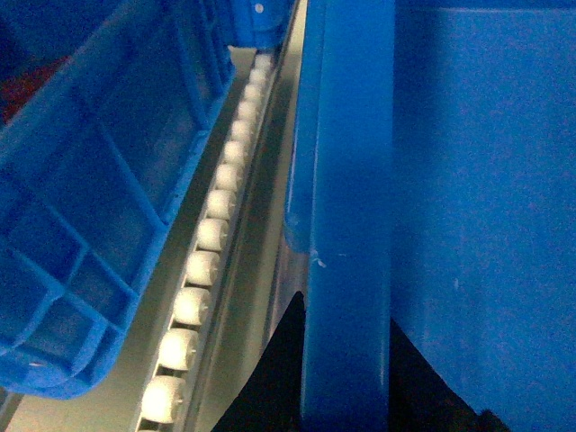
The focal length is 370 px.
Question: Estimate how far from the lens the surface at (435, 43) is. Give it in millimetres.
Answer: 255 mm

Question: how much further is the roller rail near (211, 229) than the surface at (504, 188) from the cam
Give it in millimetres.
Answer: 109 mm

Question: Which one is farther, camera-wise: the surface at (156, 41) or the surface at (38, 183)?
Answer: the surface at (156, 41)

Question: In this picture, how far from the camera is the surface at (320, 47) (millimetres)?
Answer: 78 mm

